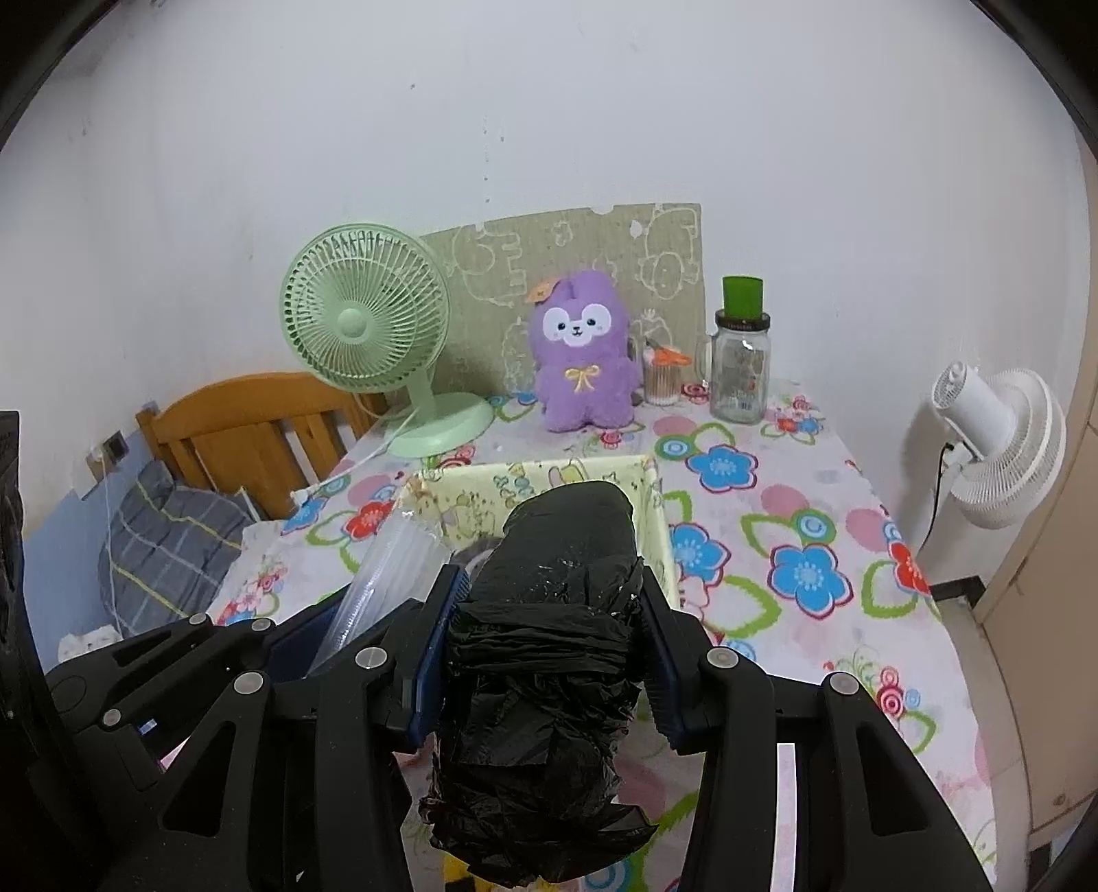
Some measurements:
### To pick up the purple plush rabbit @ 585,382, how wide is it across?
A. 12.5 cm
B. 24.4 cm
A.

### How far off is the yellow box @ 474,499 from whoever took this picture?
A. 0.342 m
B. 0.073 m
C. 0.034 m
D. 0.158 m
A.

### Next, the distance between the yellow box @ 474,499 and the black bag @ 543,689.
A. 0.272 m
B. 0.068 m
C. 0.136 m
A.

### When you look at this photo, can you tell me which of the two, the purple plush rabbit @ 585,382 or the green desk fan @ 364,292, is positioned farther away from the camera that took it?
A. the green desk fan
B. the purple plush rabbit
B.

